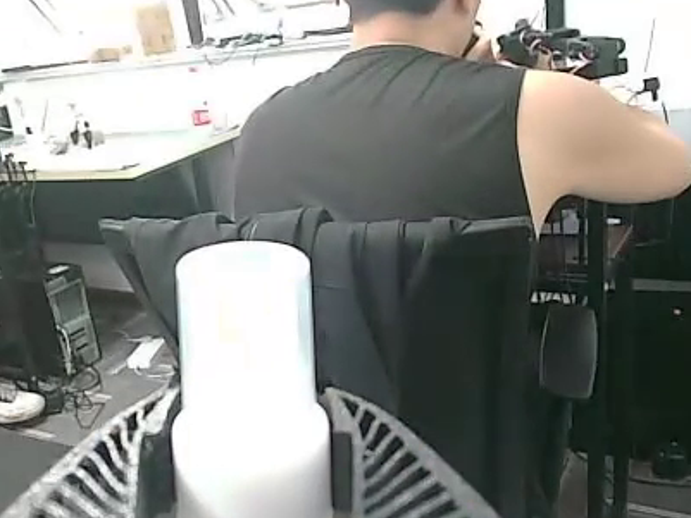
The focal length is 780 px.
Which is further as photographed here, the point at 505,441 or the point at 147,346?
the point at 147,346

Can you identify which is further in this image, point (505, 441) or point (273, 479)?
point (505, 441)

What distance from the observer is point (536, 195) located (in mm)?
781

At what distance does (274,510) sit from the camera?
0.118 meters

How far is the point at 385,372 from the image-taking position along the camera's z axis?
762 mm

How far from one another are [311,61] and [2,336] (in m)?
1.337

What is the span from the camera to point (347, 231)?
0.718 m

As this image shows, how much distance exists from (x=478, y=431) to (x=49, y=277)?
2111 mm

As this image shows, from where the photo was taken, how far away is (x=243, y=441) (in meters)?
0.115

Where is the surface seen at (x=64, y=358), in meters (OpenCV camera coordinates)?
(-0.954, 0.340, 2.599)

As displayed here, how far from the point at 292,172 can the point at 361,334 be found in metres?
0.197

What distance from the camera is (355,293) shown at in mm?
729

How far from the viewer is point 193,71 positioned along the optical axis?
283.8cm

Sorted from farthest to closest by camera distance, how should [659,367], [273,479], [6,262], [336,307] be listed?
1. [6,262]
2. [659,367]
3. [336,307]
4. [273,479]

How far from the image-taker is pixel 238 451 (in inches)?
4.53

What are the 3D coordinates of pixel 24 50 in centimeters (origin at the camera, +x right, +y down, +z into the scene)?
(-134.0, -87.3, 321.0)

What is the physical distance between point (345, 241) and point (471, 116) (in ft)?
0.589

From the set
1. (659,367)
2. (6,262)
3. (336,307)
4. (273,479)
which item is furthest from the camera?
(6,262)

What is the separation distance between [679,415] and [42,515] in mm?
1999

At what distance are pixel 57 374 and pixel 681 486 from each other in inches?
75.14

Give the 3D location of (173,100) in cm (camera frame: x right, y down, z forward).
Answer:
(-64.8, -59.7, 291.5)

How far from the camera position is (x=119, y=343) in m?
2.787

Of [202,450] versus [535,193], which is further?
[535,193]
